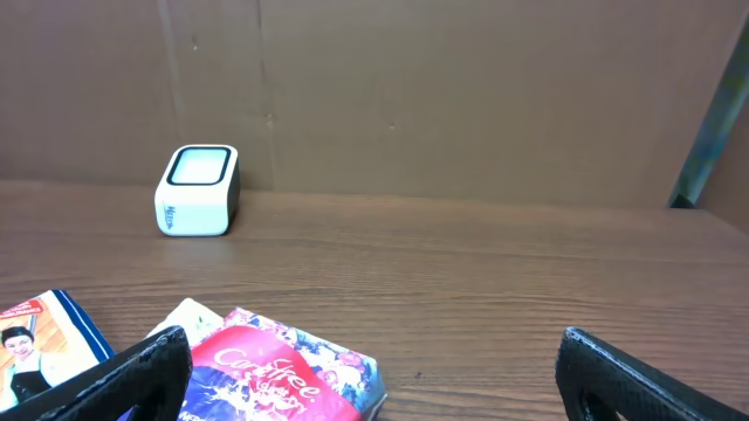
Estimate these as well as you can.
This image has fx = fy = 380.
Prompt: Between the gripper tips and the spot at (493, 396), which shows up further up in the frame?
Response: the gripper tips

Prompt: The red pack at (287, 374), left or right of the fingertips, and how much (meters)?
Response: left by 0.052

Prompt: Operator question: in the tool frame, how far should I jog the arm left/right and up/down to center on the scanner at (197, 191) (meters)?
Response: left by 0.222, down by 0.106

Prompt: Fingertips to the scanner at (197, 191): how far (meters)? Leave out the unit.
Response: 0.444

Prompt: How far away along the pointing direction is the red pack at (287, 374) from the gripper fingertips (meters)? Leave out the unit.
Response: 0.095

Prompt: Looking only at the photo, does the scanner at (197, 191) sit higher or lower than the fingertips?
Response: higher

